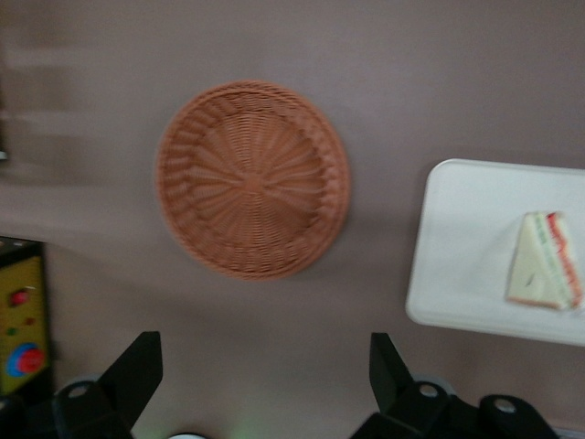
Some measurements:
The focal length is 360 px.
Query: Does the basket at column 252, row 173 fit in 180 mm of space side to side?
(1) No
(2) Yes
Result: (1)
Query: From where this photo was taken, how far away is the basket at column 252, row 173?
(1) 553 mm
(2) 353 mm
Result: (1)
